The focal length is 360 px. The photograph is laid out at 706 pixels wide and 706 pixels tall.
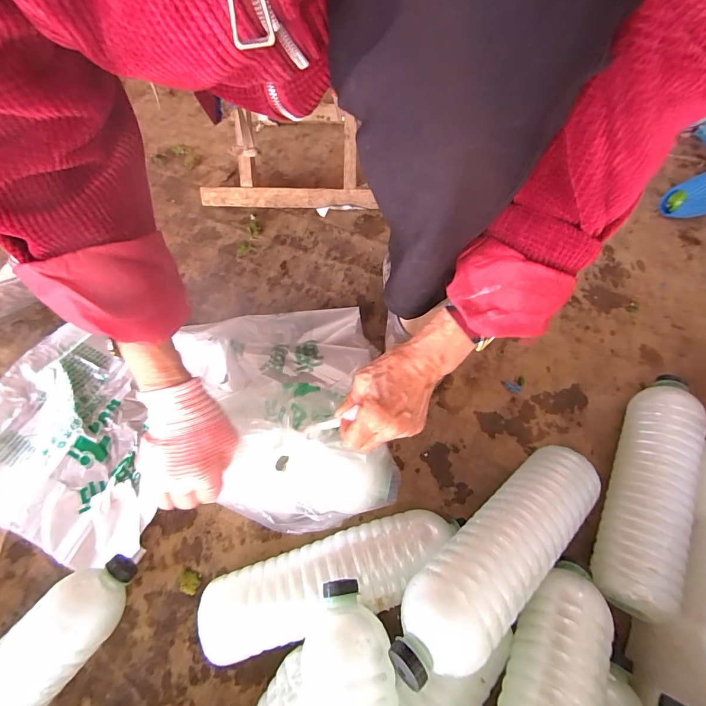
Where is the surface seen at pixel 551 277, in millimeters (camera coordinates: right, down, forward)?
(146, -56, 266)

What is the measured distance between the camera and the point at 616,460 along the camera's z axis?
1.347ft

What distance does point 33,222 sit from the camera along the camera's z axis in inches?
9.43

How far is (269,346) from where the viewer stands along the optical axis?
18.34 inches

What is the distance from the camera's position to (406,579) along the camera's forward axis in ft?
1.093

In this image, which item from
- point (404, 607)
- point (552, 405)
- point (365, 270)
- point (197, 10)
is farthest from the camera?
point (365, 270)

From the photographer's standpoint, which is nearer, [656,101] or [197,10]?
[197,10]

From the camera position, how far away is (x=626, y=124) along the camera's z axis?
0.193 m

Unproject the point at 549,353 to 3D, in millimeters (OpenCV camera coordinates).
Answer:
(265, 0, 487)

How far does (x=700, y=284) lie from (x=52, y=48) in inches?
29.74

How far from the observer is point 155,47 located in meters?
0.158

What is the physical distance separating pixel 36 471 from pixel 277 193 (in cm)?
49.4

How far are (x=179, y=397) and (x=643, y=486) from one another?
1.493 feet

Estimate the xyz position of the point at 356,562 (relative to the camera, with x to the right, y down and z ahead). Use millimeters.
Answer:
(3, 197, 338)

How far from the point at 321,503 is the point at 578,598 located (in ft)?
0.790

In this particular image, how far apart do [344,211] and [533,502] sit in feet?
1.607

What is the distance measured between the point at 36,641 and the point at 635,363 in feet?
2.338

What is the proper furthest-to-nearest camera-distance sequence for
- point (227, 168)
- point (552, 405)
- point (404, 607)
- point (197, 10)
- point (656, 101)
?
point (227, 168) > point (552, 405) > point (404, 607) > point (656, 101) > point (197, 10)

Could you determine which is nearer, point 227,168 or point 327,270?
point 327,270

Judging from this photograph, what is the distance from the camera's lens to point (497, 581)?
0.280 m

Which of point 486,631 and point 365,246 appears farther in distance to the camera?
point 365,246

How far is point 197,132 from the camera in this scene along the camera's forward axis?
66.9cm

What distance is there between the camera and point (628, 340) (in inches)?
19.52
